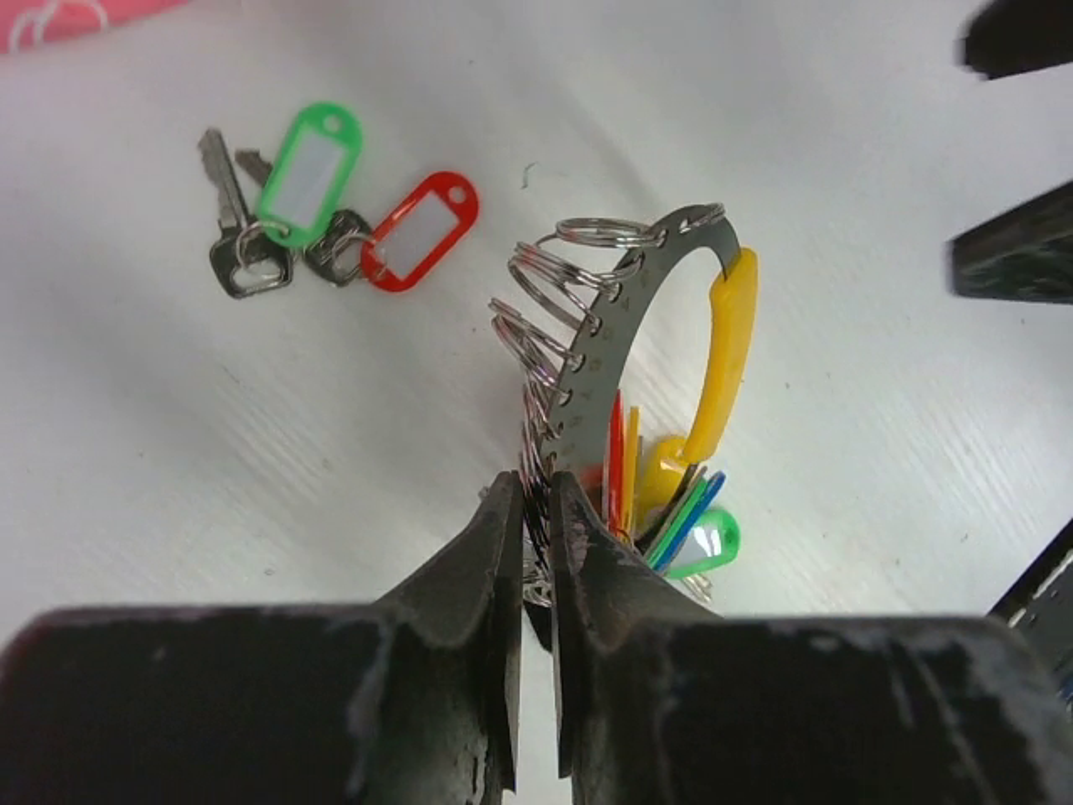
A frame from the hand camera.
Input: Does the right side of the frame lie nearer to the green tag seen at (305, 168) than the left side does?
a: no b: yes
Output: a
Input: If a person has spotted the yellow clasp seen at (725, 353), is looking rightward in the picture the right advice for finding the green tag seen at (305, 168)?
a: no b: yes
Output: a
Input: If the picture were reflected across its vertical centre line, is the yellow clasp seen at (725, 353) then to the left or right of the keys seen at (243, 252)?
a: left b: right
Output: a
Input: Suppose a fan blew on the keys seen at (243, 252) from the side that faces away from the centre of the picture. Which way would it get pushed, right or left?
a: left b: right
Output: b
